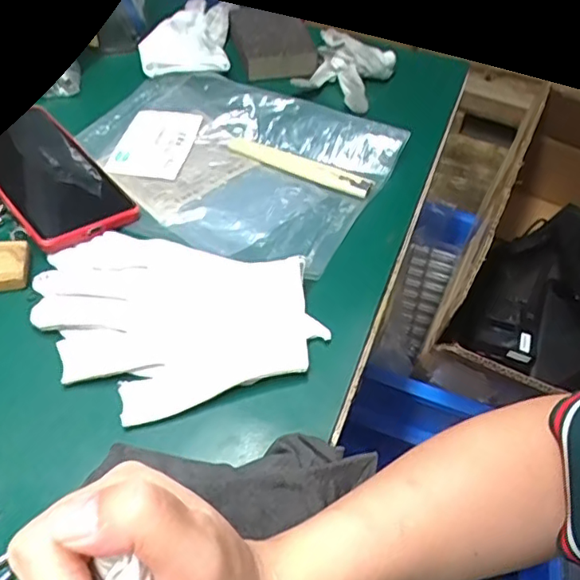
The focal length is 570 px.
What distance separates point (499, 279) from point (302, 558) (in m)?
0.53

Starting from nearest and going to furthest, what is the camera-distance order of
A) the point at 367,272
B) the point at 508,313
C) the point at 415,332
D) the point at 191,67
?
the point at 367,272 → the point at 191,67 → the point at 508,313 → the point at 415,332

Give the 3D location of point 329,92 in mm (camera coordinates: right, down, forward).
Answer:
(35, -176, 503)

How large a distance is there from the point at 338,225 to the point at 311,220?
20 mm

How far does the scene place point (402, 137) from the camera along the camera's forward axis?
434 mm

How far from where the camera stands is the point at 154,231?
0.40 meters

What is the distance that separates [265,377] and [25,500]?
0.14m

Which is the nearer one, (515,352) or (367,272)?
(367,272)

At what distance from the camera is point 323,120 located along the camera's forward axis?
45.8 cm

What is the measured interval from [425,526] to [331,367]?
0.369ft

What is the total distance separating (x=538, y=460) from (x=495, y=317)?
0.35 metres

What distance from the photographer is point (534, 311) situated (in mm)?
631

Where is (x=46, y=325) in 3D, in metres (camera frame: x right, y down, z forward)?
(-0.148, 0.022, 0.344)

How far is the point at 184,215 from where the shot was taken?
40.4 centimetres

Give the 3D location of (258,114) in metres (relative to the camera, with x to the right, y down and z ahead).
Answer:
(-0.026, -0.143, 0.462)

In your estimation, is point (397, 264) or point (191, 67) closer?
point (397, 264)

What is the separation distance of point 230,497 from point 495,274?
50.3cm

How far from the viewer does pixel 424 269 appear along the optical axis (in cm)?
69.9

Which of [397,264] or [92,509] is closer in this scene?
[92,509]

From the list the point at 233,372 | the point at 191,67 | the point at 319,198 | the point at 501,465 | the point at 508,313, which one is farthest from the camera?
the point at 508,313

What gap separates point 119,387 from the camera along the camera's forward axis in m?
0.32

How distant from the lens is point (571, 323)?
0.62 m

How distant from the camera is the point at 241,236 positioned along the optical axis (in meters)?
0.40
